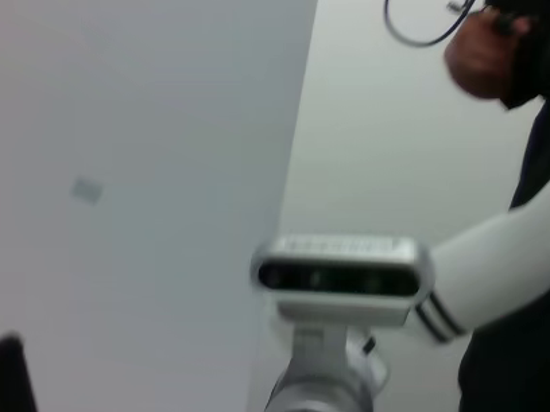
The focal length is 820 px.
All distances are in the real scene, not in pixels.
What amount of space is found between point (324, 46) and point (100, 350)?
1.10 meters

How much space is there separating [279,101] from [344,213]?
94.3 centimetres

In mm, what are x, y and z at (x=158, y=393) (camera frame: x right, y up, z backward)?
(-124, -199, -877)

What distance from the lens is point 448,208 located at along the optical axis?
181.8 centimetres

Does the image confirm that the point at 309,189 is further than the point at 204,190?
Yes

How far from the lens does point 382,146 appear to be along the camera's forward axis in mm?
1815

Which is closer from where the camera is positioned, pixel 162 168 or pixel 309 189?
pixel 162 168

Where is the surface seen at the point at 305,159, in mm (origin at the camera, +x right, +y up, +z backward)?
(67, 103, -1814)

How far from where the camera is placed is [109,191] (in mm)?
879

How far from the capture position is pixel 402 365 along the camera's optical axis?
1772 millimetres

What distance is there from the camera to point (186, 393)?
2.881 feet

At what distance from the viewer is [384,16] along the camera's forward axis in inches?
71.59

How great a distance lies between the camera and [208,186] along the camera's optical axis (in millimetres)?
882

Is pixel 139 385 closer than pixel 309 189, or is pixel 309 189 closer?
pixel 139 385

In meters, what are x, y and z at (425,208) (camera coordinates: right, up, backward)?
(0.327, -0.004, -1.815)

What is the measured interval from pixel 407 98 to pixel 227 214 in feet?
3.37

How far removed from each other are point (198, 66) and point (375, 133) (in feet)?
3.21

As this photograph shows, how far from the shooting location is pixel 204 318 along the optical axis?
2.886 feet

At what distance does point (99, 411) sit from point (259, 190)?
11.39 inches

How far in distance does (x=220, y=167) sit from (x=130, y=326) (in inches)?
7.70

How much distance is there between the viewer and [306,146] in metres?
1.81
